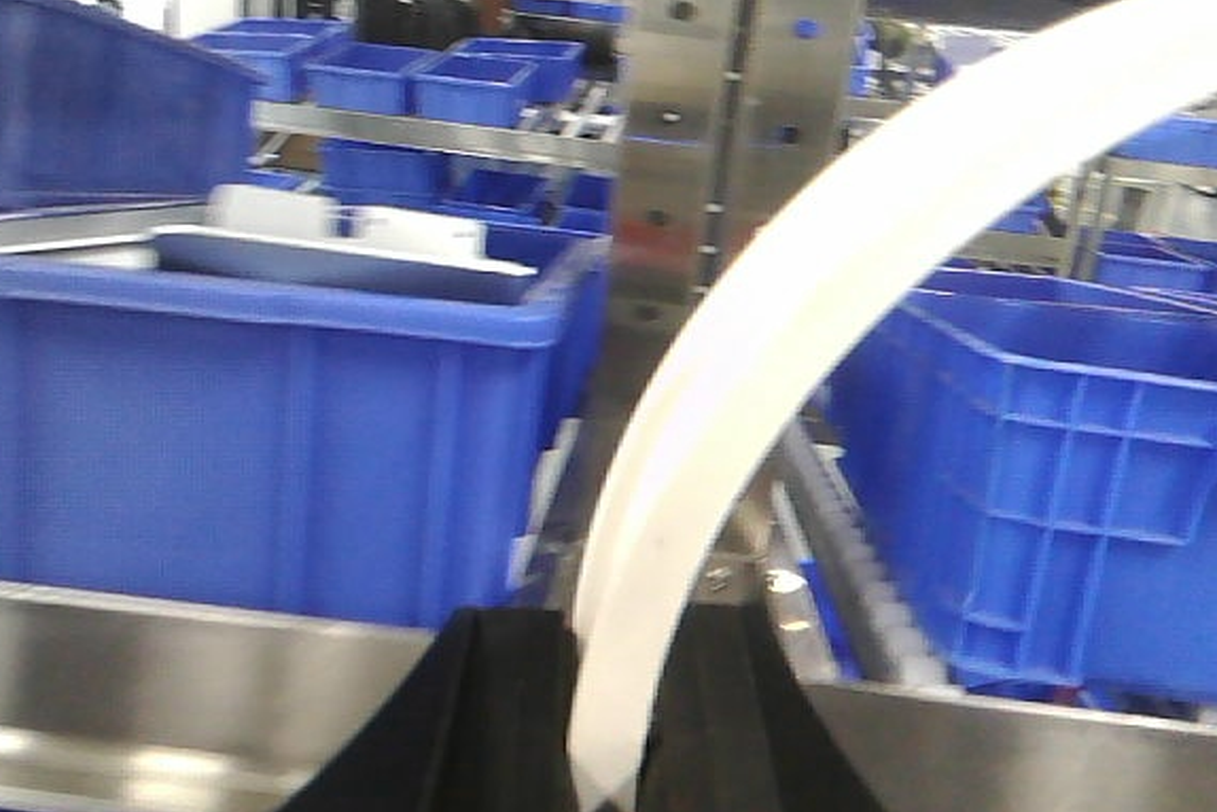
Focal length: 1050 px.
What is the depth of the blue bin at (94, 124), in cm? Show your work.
True size ~ 15.1 cm
Opposite edges: (94, 9), (94, 198)
Size in pixels = 198 - 9 = 189 px
Distance = focal length * true size / size in pixels = 1050 * 15.1 / 189 = 83.9 cm
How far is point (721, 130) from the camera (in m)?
0.525
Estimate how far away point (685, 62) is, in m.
0.513
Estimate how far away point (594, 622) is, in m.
0.098
